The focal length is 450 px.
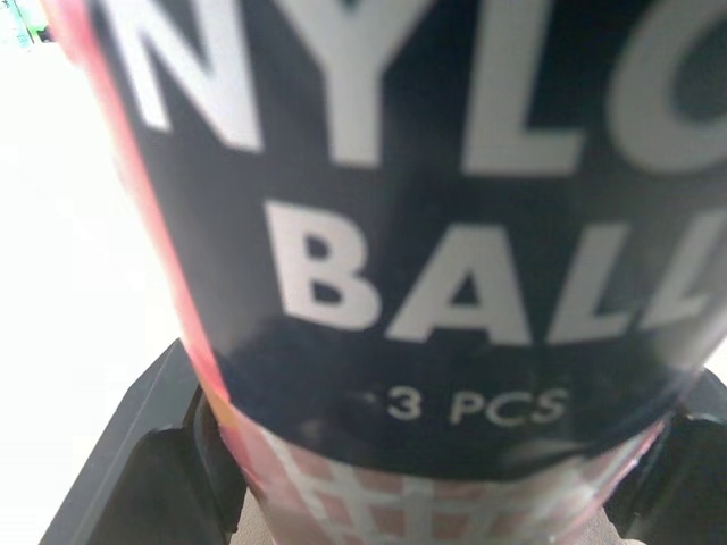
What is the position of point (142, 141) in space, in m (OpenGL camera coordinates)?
(-0.022, 0.013, -0.045)

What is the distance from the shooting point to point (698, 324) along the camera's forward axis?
52mm

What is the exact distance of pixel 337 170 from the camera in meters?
0.04

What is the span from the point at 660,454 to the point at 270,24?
0.229 ft

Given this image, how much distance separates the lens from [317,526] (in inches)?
2.40

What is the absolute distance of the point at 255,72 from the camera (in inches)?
1.45

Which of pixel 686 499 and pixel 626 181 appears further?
pixel 686 499

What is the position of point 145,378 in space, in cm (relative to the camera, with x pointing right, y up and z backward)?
(-3.1, -1.5, -6.4)

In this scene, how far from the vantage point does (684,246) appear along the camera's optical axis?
4.4cm

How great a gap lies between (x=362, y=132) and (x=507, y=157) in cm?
1.2

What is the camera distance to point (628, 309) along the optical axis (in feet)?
0.15

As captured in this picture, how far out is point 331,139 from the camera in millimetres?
38

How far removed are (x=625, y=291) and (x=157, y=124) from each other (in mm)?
49

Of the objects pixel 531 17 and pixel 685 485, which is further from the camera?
pixel 685 485

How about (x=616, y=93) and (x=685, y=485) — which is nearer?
(x=616, y=93)

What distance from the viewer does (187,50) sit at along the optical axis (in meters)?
0.04

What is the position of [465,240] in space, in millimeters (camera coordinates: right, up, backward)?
(9, 3, -41)

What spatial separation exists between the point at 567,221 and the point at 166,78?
0.04m

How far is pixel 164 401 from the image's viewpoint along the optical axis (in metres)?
0.06

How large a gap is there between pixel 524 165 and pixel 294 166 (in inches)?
0.79
